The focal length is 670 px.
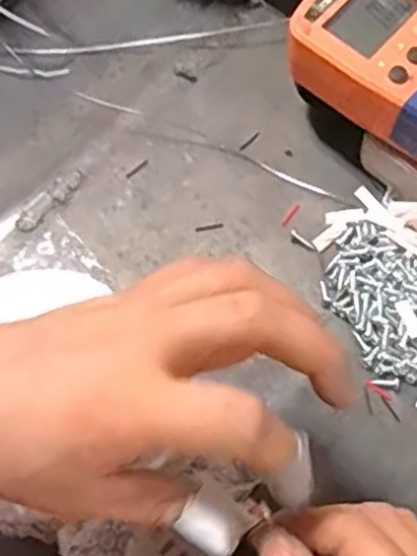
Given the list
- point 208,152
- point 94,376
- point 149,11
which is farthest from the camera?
point 149,11

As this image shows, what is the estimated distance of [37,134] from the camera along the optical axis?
15.52 inches

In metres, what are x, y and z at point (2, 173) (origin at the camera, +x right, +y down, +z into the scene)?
(-0.107, -0.052, 0.384)

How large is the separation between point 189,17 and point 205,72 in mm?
38

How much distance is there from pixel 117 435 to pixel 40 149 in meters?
0.237

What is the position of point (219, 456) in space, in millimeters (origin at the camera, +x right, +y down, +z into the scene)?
(4, 78, 284)

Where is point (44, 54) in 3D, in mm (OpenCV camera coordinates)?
(-90, -122, 417)

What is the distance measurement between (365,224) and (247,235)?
6.2 cm

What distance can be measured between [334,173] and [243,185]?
0.050 meters

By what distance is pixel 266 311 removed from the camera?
0.197 m

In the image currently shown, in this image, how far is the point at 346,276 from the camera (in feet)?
1.113

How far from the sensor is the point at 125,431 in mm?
191

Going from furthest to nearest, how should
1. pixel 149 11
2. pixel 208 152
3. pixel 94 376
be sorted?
pixel 149 11, pixel 208 152, pixel 94 376

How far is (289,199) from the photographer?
0.366m

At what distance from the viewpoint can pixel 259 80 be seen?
0.399 m

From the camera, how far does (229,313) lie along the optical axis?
0.197m

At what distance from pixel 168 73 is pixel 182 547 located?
266mm

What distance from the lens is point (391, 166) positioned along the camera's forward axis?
0.346 m

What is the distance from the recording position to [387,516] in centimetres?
22.1

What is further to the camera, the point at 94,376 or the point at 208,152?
the point at 208,152

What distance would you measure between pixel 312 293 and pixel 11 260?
0.491ft

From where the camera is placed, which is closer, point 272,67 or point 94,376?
point 94,376
